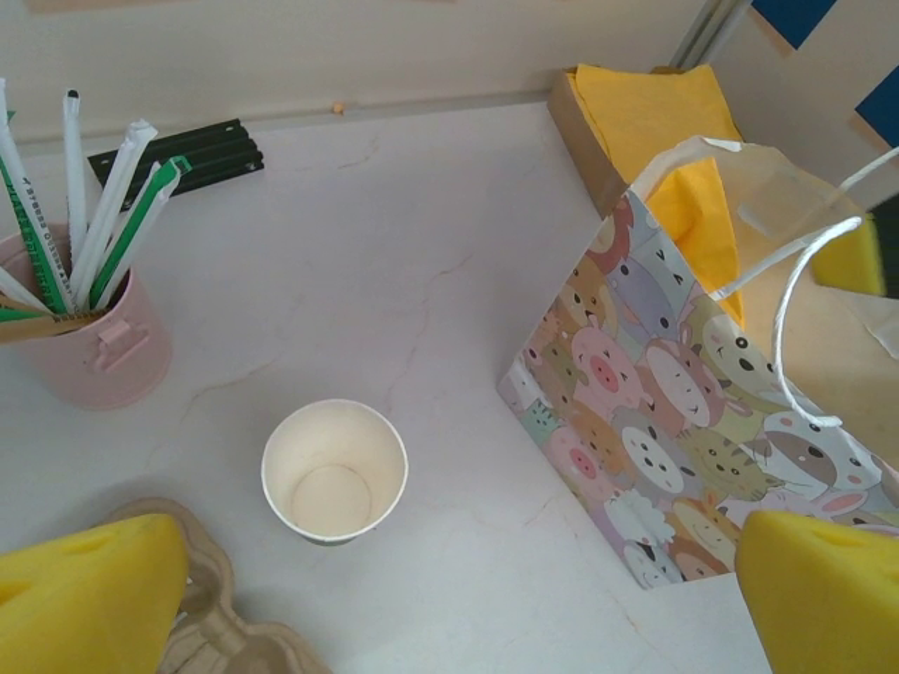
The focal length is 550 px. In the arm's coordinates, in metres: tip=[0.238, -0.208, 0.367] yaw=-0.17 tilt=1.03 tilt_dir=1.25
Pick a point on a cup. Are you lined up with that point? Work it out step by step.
Cup: at (335, 471)
Where the gripper would land if it went straight down: (344, 647)
Offset right in the image ≈ -0.019 m
Offset up in the image ≈ 0.123 m
Image right, in the arm's axes = (cos(yaw), sin(yaw)) = (cos(-0.17), sin(-0.17)) = (0.986, -0.169)
Image up, in the arm's axes = (-sin(yaw), cos(yaw)) = (0.169, 0.986)
Move = offset right * image right + offset up * image up = -0.019 * (0.986, -0.169) + 0.123 * (0.169, 0.986) = (0.002, 0.124) m
Target = tip + move = (0.238, -0.208) + (0.002, 0.124) = (0.240, -0.084) m
Distance to move = sqrt(0.002^2 + 0.124^2) = 0.124 m
Lined up (within 0.02 m)? 0.124 >= 0.02, so no
